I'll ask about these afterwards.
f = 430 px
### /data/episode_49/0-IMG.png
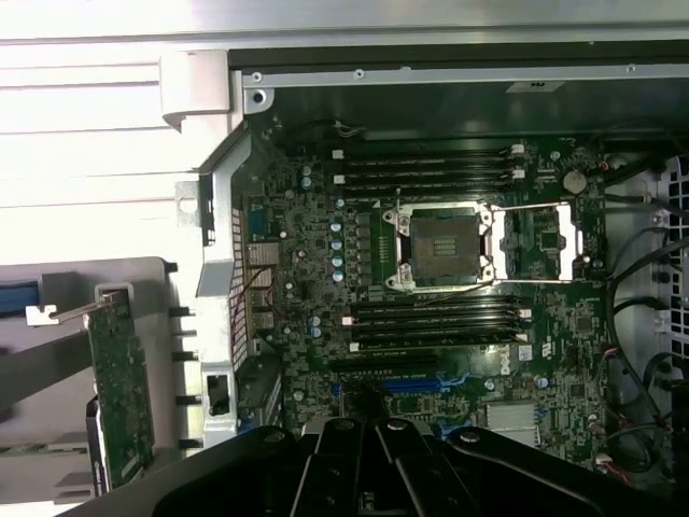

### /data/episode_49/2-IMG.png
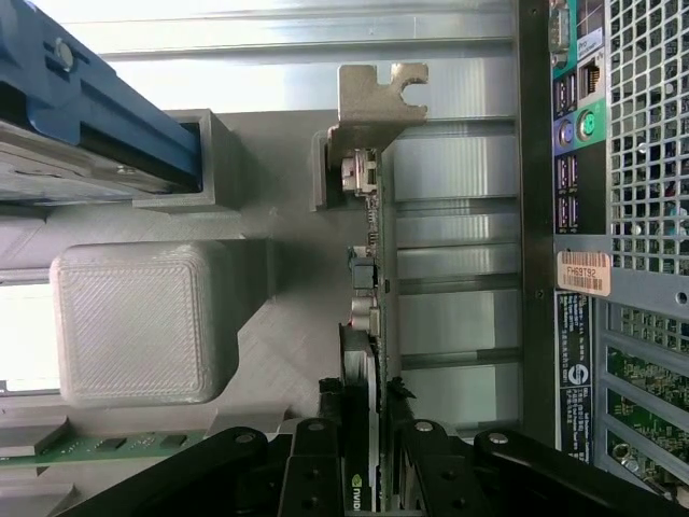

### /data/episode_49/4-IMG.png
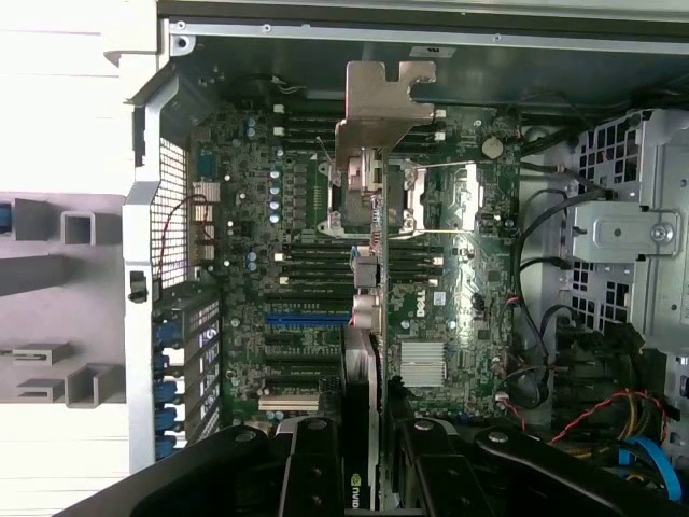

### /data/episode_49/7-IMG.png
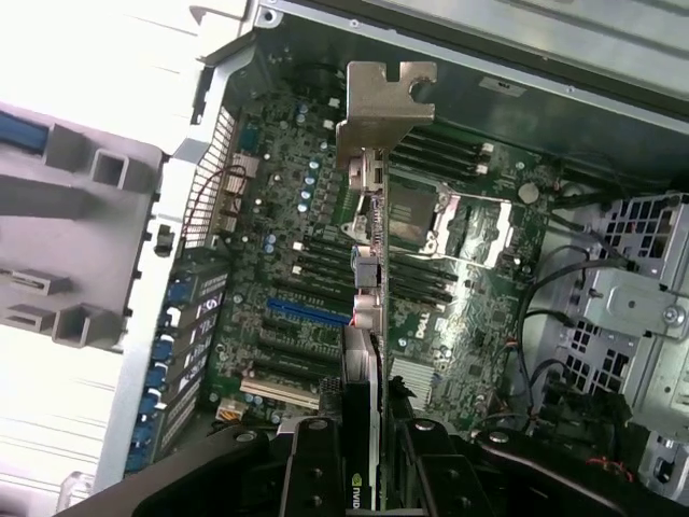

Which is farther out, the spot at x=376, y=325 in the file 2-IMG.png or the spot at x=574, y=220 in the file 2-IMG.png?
the spot at x=574, y=220 in the file 2-IMG.png
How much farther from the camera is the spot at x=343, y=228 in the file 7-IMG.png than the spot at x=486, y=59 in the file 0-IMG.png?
19.9 cm
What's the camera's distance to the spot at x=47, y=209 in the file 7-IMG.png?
36.6 cm
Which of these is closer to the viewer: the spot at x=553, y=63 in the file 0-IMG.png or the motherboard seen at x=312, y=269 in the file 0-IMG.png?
the spot at x=553, y=63 in the file 0-IMG.png
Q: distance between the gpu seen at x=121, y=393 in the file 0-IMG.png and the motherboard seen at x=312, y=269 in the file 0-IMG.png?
17.3 cm
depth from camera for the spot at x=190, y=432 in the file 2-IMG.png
21.0 cm
